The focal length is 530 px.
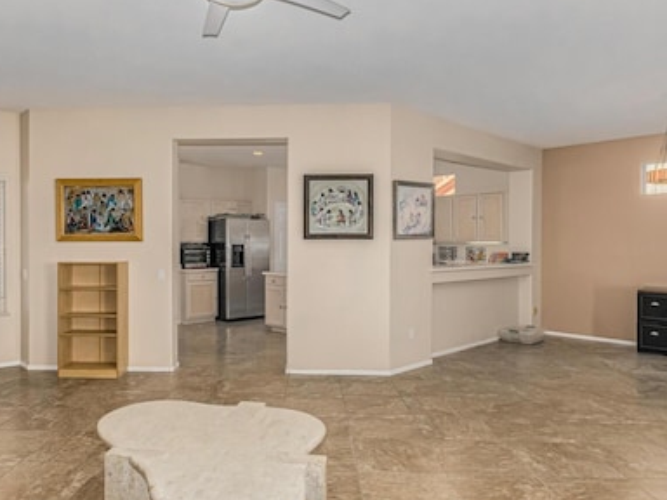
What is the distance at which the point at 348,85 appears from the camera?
465 centimetres

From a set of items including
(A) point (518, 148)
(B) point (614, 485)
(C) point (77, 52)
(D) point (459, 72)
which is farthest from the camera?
(A) point (518, 148)

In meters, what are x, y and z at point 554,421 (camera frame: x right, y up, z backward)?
(1.62, -1.27, -4.14)

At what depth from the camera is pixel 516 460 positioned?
11.0ft

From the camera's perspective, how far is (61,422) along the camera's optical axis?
3669 mm

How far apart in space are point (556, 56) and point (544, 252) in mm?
4303

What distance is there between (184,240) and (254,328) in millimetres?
2033

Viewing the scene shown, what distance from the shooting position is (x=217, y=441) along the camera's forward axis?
224cm

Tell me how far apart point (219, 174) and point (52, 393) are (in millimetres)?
5433

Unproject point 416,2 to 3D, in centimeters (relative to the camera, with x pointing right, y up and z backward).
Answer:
(46, 141, -311)

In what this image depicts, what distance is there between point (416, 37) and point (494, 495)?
2.81 m

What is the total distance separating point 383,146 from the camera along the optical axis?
528 centimetres

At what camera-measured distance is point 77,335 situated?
5028mm

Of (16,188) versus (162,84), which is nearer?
(162,84)

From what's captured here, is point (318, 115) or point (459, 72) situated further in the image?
point (318, 115)

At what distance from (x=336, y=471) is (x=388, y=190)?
2.95m

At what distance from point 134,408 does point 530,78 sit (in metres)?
3.98

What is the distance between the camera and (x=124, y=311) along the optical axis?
16.6ft

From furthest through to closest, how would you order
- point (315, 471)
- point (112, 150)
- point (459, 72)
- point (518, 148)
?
point (518, 148), point (112, 150), point (459, 72), point (315, 471)

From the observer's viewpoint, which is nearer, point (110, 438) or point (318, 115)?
point (110, 438)

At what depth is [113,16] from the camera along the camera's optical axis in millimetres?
3119

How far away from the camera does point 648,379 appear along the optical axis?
18.0 ft

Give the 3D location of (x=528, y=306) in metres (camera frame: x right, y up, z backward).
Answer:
(2.72, -0.80, -7.86)
